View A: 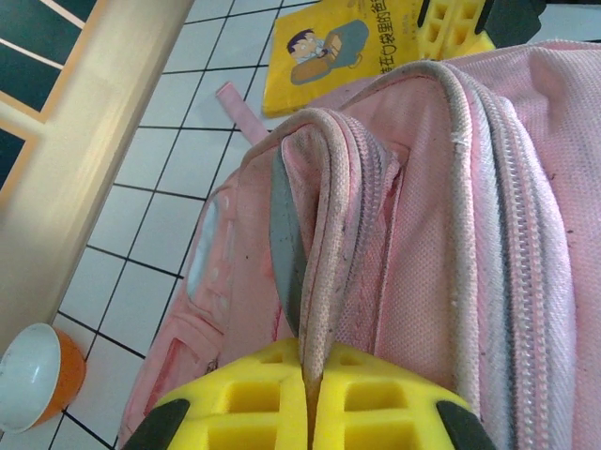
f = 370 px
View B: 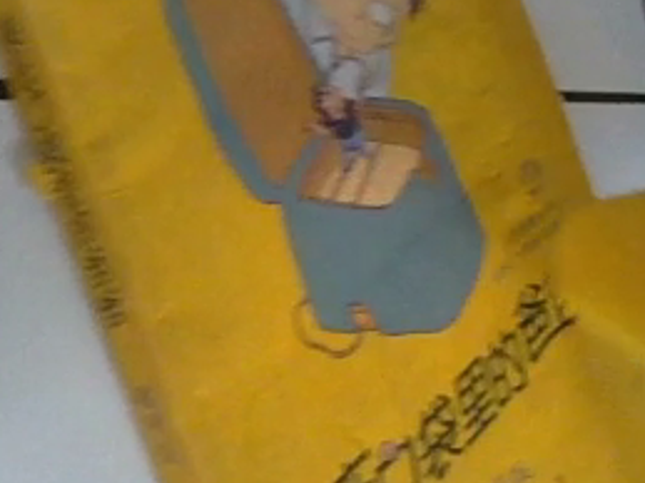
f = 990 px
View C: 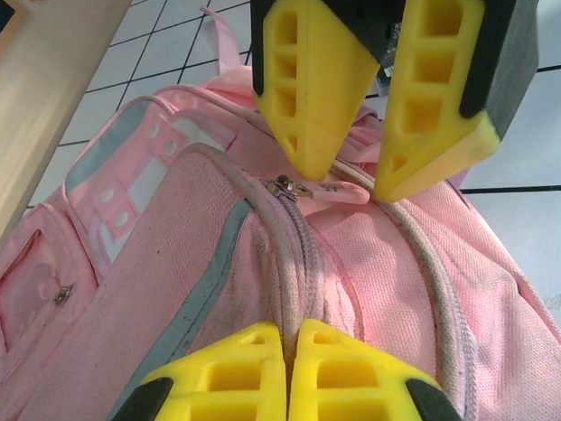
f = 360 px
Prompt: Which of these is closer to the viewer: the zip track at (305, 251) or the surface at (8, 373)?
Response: the zip track at (305, 251)

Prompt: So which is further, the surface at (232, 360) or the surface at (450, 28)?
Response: the surface at (450, 28)

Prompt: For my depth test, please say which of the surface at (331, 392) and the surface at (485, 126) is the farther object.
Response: the surface at (485, 126)

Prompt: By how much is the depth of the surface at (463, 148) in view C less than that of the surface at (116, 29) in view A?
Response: 0.469m

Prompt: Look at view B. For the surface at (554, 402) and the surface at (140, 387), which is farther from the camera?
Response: the surface at (554, 402)

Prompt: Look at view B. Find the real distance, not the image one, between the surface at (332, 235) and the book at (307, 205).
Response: 0.009m

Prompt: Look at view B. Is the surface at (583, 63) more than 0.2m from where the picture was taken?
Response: yes

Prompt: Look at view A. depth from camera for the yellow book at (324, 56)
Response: 0.435m

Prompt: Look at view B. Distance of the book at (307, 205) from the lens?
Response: 0.207m

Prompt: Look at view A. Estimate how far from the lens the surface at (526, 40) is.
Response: 0.229m

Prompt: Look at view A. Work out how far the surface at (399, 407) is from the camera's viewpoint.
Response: 0.065m

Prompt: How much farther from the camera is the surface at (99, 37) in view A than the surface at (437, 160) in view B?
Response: 0.309m

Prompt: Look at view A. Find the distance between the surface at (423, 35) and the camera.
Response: 0.238m

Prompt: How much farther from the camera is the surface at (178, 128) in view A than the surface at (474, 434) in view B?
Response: 0.307m

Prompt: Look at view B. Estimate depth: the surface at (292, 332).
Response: 0.198m

